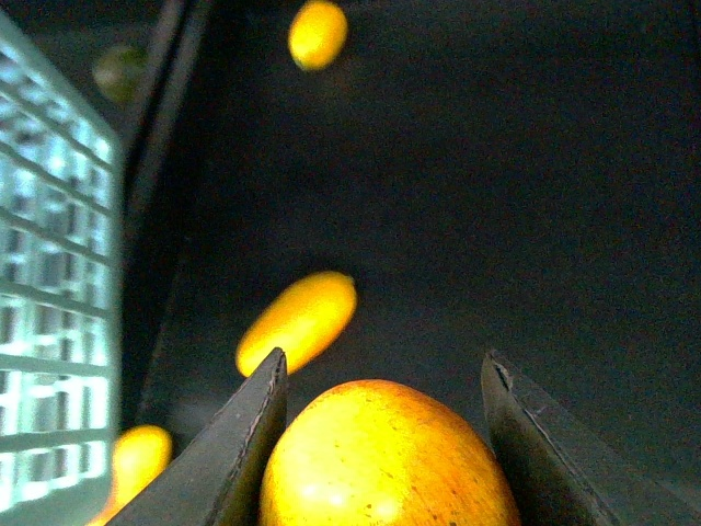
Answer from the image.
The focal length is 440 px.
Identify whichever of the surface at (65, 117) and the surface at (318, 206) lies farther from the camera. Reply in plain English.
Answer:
I think the surface at (318, 206).
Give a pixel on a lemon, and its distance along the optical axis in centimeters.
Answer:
(390, 461), 6.6 cm
